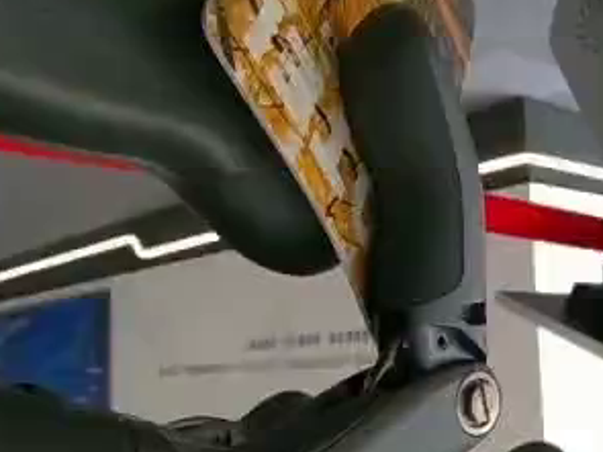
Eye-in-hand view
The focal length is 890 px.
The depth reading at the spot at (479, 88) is 10.2 ft.
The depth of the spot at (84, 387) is 17.9 ft.
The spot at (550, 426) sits 9.9 ft from the camera.
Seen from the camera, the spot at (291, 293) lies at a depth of 13.6 ft.
